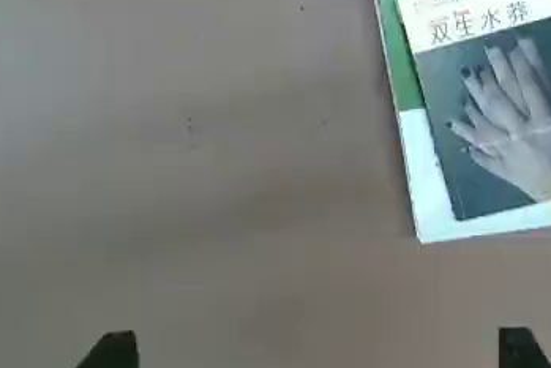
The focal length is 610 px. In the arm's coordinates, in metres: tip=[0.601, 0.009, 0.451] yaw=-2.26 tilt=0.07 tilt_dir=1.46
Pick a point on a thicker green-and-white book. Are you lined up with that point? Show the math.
Thicker green-and-white book: pixel (408, 117)
Going straight down, the gripper lands at: (377, 103)
Offset right in the picture ~ 0.028 m
Offset up in the picture ~ -0.008 m
Picture right, in the arm's axes = (cos(yaw), sin(yaw)) = (cos(-2.26), sin(-2.26)) = (-0.636, -0.772)
Picture up, in the arm's axes = (-sin(yaw), cos(yaw)) = (0.772, -0.636)
Move = offset right * picture right + offset up * picture up = 0.028 * (-0.636, -0.772) + (-0.008) * (0.772, -0.636) = (-0.024, -0.017) m
Goal = tip + move = (0.601, 0.009) + (-0.024, -0.017) = (0.577, -0.008) m
Distance to move = sqrt((-0.024)**2 + (-0.017)**2) = 0.029 m
Lined up (within 0.02 m)? 0.029 >= 0.02, so no
